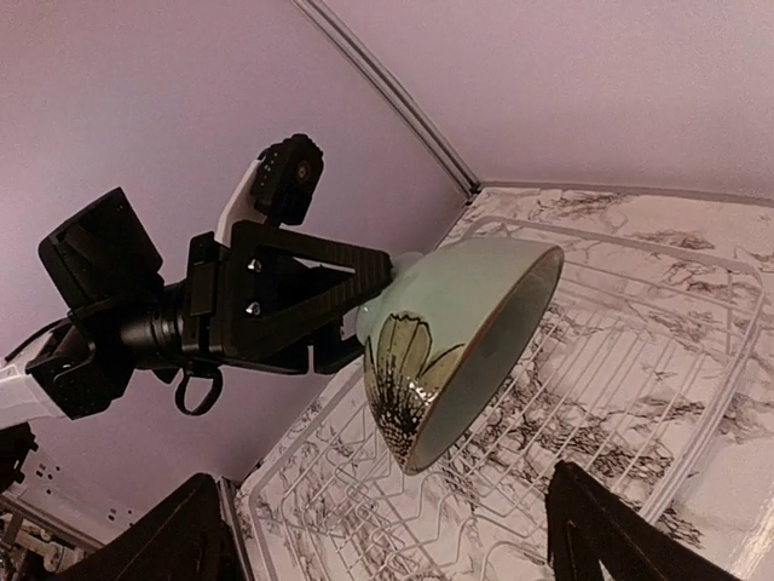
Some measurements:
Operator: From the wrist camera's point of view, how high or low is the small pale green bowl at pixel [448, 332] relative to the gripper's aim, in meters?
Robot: Approximately 0.015 m up.
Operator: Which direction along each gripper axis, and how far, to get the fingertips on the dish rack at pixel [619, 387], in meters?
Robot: It's 0.216 m right, 0.133 m down and 0.187 m forward.
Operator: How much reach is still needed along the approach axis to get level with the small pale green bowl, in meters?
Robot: Roughly 0.054 m ahead of the tips.
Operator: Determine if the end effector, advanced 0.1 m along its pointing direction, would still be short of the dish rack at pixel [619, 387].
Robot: Yes.
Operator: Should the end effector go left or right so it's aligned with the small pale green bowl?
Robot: That's right.
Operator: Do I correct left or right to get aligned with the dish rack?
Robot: Going by the photo, right.
